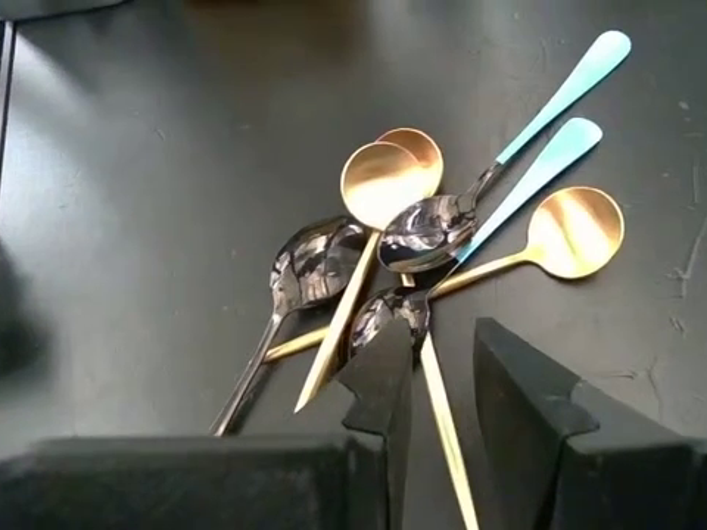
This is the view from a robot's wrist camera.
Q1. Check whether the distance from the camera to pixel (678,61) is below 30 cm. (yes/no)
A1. Yes.

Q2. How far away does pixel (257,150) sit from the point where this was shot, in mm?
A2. 270 mm.

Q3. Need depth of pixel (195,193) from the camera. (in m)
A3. 0.272 m.

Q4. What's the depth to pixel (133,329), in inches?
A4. 10.1 in.

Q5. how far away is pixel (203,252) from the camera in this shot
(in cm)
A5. 25.8 cm.

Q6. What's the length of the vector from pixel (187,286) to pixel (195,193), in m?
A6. 0.054 m.

